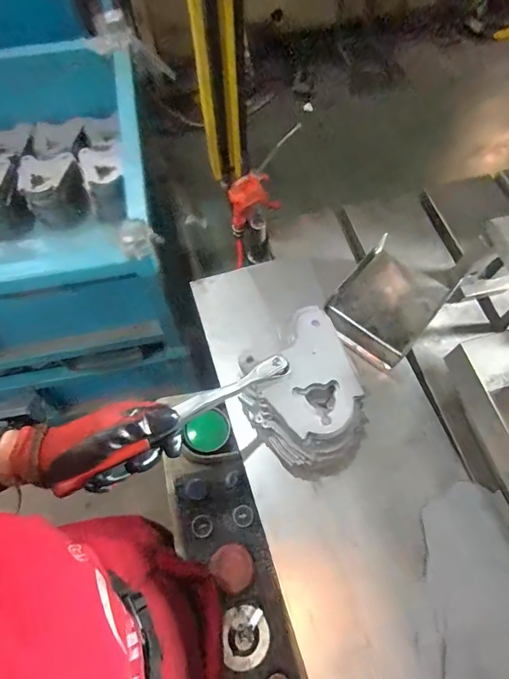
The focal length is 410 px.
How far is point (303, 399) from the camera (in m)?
0.458
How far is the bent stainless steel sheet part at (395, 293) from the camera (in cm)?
60.8
